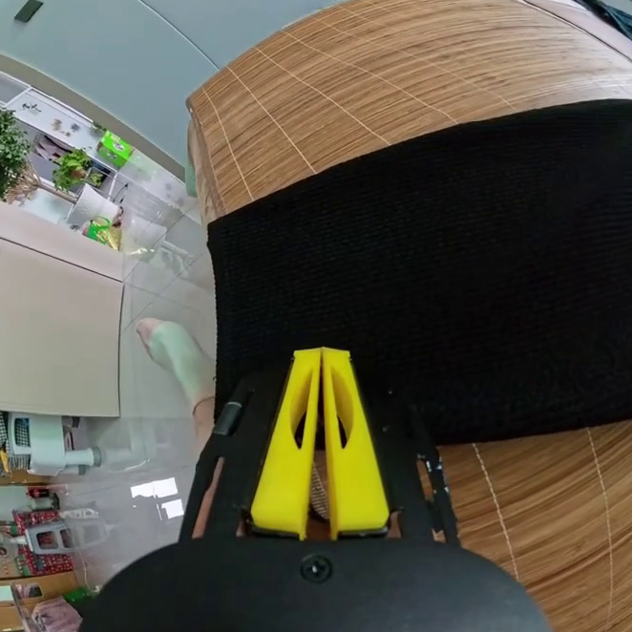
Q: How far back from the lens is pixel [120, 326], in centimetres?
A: 159.1 centimetres
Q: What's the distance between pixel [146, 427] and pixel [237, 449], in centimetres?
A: 157.4 centimetres
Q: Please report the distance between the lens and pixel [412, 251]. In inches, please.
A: 7.0 inches
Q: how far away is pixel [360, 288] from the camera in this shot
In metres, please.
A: 0.186 metres
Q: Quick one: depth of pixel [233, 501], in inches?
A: 2.2 inches
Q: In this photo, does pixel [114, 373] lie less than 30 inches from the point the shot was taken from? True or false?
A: false
